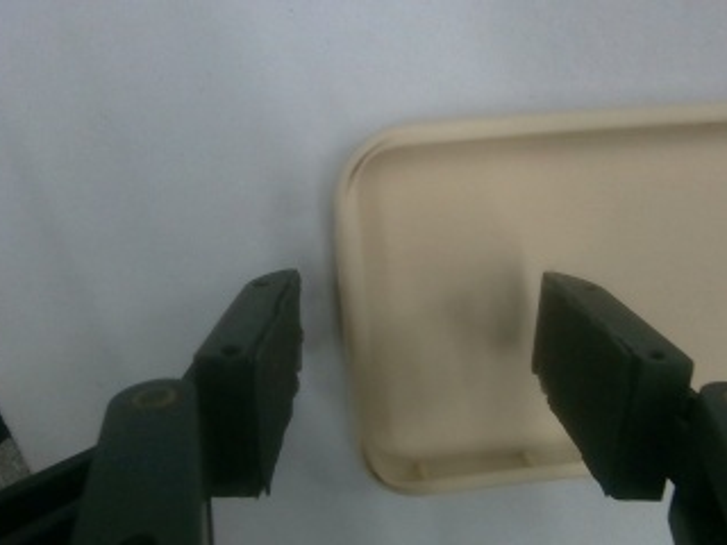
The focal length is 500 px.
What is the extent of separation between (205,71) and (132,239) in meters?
0.040

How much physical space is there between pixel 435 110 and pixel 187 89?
5.3 centimetres

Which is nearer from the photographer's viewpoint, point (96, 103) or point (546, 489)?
point (96, 103)

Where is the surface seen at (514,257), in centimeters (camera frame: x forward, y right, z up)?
(11.6, 3.6, 0.4)

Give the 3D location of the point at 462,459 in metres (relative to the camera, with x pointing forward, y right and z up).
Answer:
(0.127, 0.026, -0.048)

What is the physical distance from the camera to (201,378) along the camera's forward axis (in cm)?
6.6

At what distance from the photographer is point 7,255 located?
111mm

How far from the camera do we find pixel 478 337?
0.120m

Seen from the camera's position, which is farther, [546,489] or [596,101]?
[546,489]

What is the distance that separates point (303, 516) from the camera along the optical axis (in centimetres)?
13.1

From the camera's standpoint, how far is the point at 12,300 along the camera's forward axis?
0.113 meters

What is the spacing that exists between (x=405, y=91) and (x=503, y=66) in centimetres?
2.2

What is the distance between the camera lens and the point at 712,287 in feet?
0.388

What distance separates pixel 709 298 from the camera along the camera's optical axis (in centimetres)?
11.9

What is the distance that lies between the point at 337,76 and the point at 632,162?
6.9cm

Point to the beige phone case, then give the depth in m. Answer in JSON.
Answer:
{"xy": [621, 282], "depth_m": 0.119}

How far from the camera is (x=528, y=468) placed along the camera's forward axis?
12.6cm
